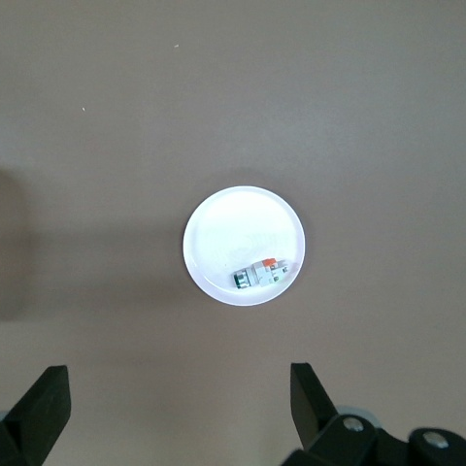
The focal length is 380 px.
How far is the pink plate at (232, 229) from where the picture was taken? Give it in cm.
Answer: 58.1 cm
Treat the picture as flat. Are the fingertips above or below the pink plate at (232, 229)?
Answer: below
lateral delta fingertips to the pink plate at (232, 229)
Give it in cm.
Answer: right by 5.7 cm
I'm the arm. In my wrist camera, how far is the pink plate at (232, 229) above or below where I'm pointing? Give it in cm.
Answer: up by 1.9 cm
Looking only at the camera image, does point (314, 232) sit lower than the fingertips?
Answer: no
